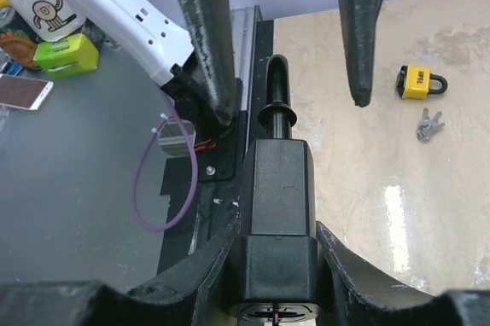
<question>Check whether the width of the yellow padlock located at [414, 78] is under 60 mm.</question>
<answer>yes</answer>
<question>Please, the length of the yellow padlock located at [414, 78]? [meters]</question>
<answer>0.073 m</answer>
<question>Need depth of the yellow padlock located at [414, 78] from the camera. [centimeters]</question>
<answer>48.7 cm</answer>
